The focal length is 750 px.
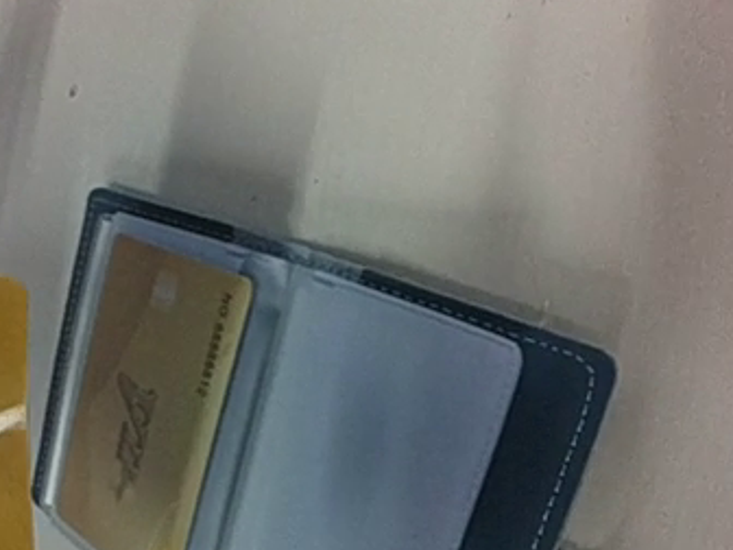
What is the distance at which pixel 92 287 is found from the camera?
201 millimetres

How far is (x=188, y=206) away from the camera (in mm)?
200

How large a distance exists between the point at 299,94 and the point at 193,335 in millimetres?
65

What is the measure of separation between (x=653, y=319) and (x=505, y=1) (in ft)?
0.246

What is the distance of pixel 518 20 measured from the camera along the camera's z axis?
155 millimetres

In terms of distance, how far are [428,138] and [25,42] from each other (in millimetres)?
181

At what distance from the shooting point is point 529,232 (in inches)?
5.87

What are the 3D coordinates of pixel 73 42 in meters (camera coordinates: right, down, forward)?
(-0.100, -0.083, 0.240)

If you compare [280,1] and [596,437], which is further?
[280,1]

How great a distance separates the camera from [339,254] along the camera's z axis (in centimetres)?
17.2

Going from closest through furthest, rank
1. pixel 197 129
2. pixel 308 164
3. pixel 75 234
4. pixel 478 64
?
1. pixel 478 64
2. pixel 308 164
3. pixel 197 129
4. pixel 75 234

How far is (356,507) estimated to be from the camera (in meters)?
0.146

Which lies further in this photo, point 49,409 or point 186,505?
point 49,409

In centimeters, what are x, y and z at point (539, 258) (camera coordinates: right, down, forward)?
(3.5, -0.4, 14.7)

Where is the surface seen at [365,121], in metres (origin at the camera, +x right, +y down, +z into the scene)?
(0.000, -0.036, 0.173)

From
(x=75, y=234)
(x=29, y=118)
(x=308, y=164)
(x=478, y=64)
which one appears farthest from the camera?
(x=29, y=118)

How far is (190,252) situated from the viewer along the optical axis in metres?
0.178

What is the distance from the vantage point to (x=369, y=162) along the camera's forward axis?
0.560 ft

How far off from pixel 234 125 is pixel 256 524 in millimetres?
102

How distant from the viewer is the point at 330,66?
179 millimetres

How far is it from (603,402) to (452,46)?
0.083 meters

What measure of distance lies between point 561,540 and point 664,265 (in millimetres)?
56
